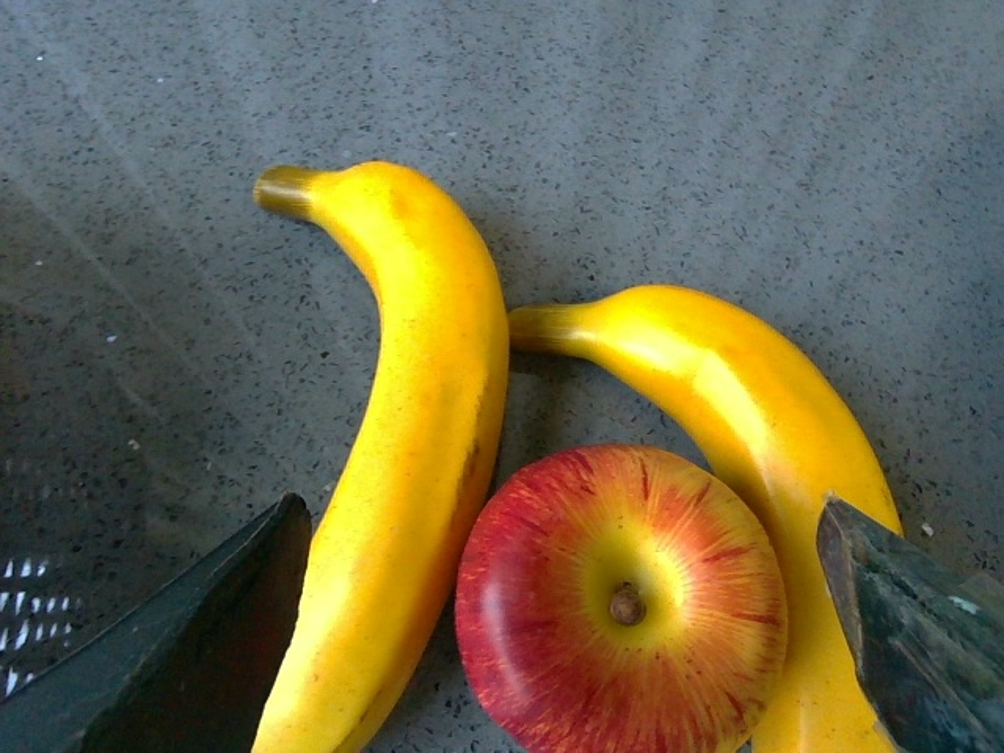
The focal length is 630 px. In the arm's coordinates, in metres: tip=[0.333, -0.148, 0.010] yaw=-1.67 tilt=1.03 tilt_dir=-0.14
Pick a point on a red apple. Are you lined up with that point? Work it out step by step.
Red apple: pixel (623, 600)
Where the gripper would land if lowered straight down: (534, 557)
Offset right in the image ≈ 0.018 m
Offset up in the image ≈ -0.008 m
Image right, in the arm's axes = (cos(yaw), sin(yaw)) = (cos(-1.67), sin(-1.67)) = (-0.099, -0.995)
Image up, in the arm's axes = (-sin(yaw), cos(yaw)) = (0.995, -0.099)
Move = offset right · image right + offset up · image up = 0.018 · (-0.099, -0.995) + (-0.008) · (0.995, -0.099) = (-0.010, -0.017) m
Goal = tip + move = (0.333, -0.148) + (-0.010, -0.017) = (0.323, -0.165) m
Length of the move = √((-0.010)² + (-0.017)²) = 0.01972 m
Lined up (within 0.02 m)? 0.01972 < 0.02, so yes
